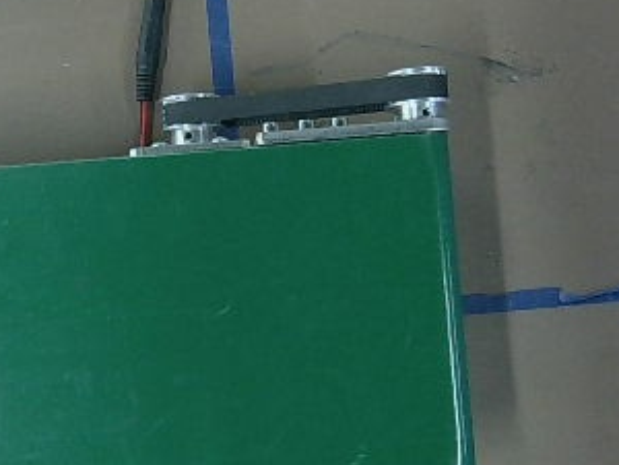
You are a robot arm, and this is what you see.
What depth does the camera see point (273, 242) at? 0.392 m
What depth does the camera see point (112, 319) at? 0.386 m
What depth does the camera see point (364, 69) at? 0.467 m
What depth does the camera see point (104, 87) at? 0.456 m
What depth does the camera see point (520, 356) at? 0.469 m
What depth does the camera see point (118, 240) at? 0.387 m
Could you estimate how far point (188, 27) is from the camera? 0.460 m
Distance between point (104, 87) and point (520, 356) please 0.240 m
